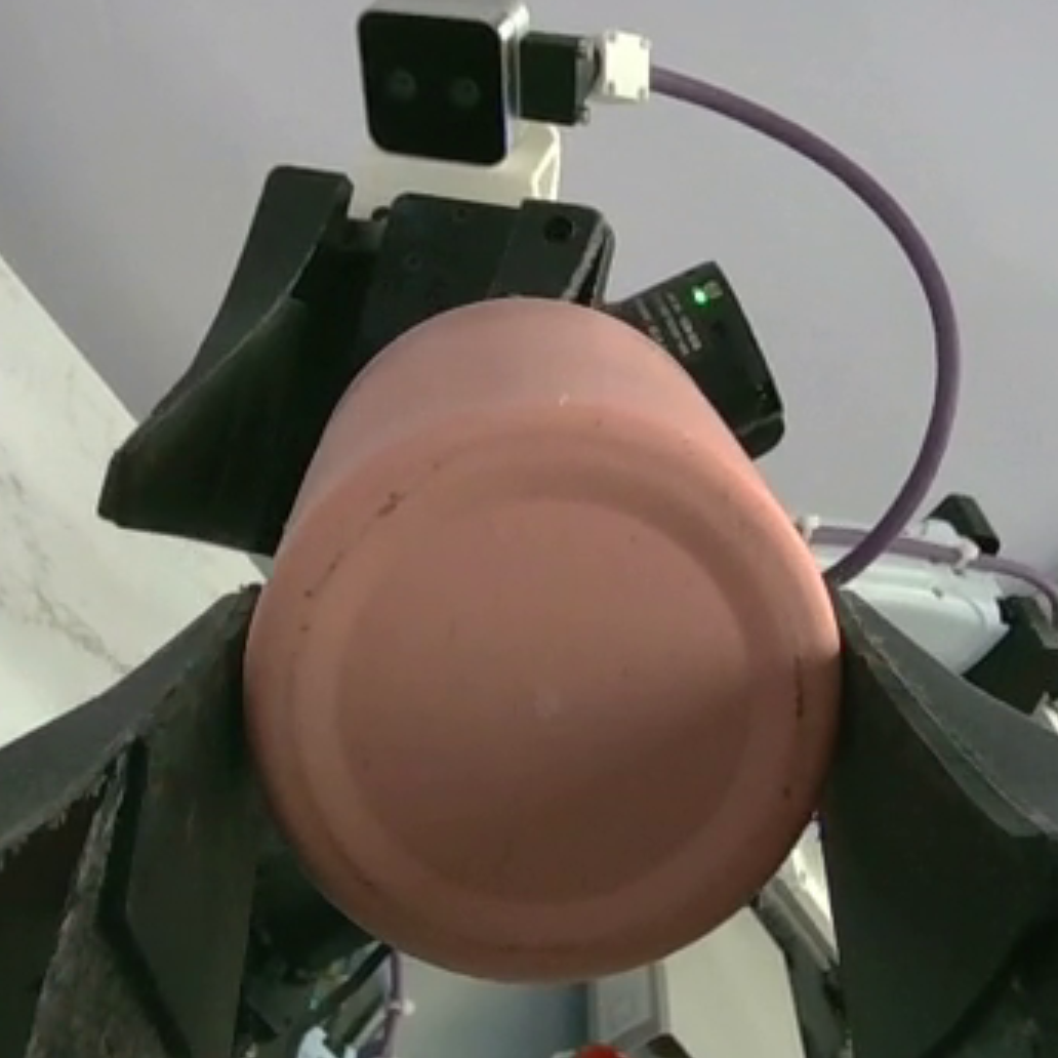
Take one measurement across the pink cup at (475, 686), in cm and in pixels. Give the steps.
True span ≈ 6.0 cm
Edge pixels: (278, 818), (767, 492)
Apparent span = √((767 − 278)² + (818 − 492)²) = 588 px
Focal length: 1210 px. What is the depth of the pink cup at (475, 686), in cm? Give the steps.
Depth = focal length × true span ÷ apparent span = 1210 × 6.0 ÷ 588 = 12.3 cm
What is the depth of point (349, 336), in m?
0.329
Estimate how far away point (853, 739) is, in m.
0.119
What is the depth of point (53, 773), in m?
0.088
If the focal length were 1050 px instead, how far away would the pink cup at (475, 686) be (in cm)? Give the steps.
Depth = focal length × true span ÷ apparent span = 1050 × 6.0 ÷ 588 = 10.7 cm
